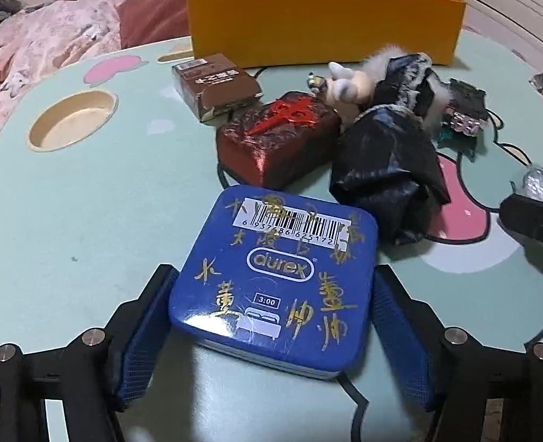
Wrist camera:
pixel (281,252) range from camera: 11 centimetres
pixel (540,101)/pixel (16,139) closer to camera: Pixel (16,139)
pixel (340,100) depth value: 15 centimetres
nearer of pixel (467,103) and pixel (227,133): Pixel (227,133)
